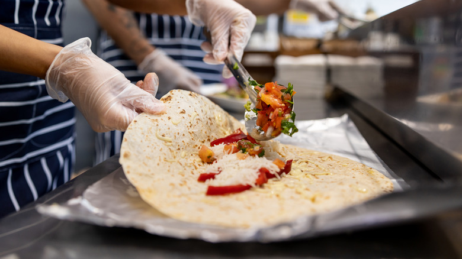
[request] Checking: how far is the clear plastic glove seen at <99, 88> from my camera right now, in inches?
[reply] Looks like 18.4 inches.
